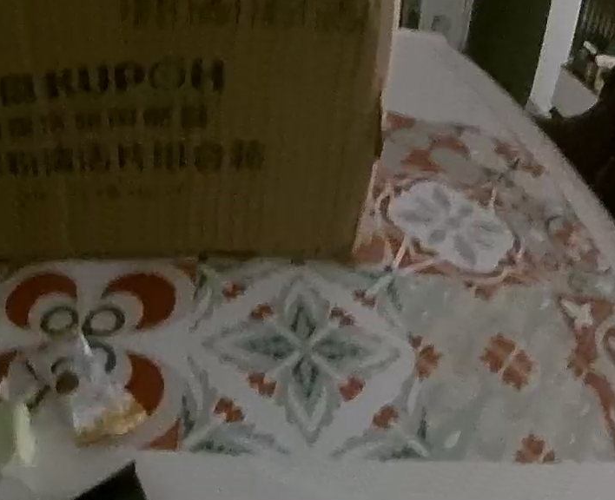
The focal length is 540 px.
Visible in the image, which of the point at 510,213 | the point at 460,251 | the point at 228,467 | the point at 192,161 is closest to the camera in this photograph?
the point at 228,467

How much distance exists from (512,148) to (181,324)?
0.309m

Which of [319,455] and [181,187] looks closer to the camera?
[319,455]

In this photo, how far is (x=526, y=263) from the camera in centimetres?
28.1

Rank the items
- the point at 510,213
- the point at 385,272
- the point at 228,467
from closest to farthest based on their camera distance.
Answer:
1. the point at 228,467
2. the point at 385,272
3. the point at 510,213

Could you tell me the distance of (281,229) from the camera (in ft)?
0.774

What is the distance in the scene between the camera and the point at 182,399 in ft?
0.600

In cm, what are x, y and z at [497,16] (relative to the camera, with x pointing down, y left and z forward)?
(-144.7, -118.3, 286.6)

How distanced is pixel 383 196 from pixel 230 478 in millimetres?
192

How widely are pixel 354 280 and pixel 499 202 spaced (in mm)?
138

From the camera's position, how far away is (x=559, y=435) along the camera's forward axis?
0.196 metres

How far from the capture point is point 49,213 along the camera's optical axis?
0.214 m

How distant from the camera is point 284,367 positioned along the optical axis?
0.659 feet

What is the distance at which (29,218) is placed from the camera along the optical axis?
0.699 feet

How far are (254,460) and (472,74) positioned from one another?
491 mm

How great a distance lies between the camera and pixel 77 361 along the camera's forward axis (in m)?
0.177

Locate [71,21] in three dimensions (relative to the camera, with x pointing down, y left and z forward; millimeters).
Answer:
(-85, 74, 164)

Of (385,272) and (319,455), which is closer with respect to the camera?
(319,455)

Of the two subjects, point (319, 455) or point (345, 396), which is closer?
point (319, 455)

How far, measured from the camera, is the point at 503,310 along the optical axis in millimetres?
248

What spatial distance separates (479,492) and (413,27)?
3654 millimetres

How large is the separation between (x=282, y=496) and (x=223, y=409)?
0.039 m

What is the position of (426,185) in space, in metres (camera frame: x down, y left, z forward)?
(-0.042, -0.074, 0.326)
